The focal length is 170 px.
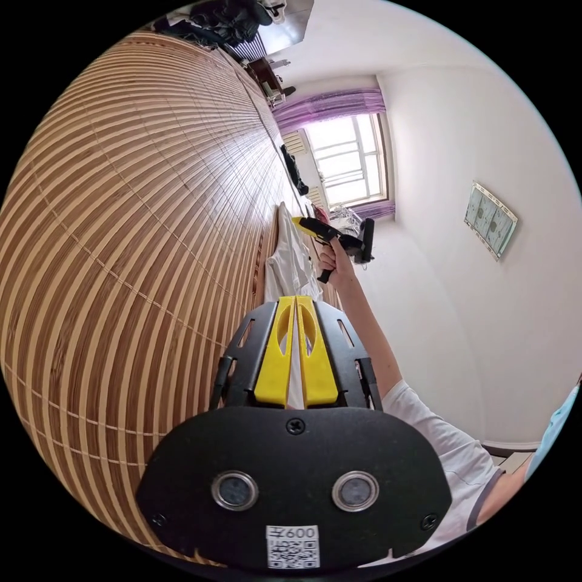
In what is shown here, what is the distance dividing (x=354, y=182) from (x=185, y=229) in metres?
4.678

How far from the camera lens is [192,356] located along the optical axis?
124mm

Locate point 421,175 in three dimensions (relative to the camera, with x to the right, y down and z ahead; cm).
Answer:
(251.3, -240.8, 229.2)

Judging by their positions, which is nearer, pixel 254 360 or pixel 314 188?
pixel 254 360

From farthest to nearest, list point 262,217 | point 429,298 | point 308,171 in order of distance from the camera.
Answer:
point 308,171 > point 429,298 > point 262,217

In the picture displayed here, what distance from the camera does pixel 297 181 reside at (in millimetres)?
993

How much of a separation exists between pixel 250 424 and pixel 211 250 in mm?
180

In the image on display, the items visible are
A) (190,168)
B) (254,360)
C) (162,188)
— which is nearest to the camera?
(254,360)

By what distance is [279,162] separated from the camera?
61.7 centimetres

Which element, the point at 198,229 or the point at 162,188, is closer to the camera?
the point at 162,188

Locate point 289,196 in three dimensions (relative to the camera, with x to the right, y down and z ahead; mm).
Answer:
(-18, -434, 665)

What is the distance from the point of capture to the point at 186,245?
0.457ft

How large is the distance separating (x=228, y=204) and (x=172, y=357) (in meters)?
0.220

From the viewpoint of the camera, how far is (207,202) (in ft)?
0.580

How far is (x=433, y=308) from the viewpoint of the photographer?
2623mm

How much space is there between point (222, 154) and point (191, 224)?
0.184 metres

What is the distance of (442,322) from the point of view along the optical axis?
2425 millimetres

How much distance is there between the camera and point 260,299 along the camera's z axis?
0.282 meters

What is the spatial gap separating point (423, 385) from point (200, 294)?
3361 mm

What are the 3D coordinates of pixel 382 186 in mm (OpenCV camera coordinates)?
(2315, -2906, 3581)

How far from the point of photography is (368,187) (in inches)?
142.42

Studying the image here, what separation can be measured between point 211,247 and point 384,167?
15.823ft

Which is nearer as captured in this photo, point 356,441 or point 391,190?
point 356,441
